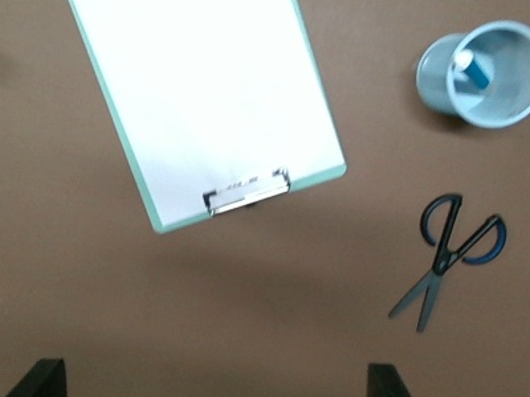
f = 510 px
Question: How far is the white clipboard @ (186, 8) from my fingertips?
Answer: The gap is 44.1 cm.

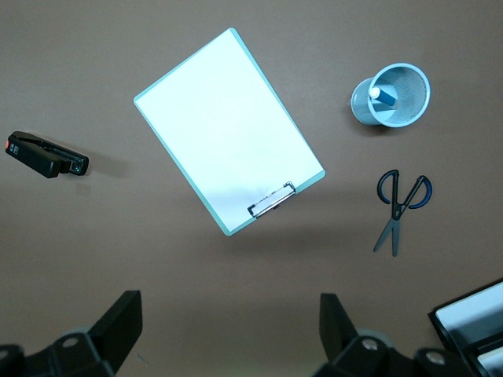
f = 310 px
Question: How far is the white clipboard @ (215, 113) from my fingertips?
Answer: The gap is 43.5 cm.

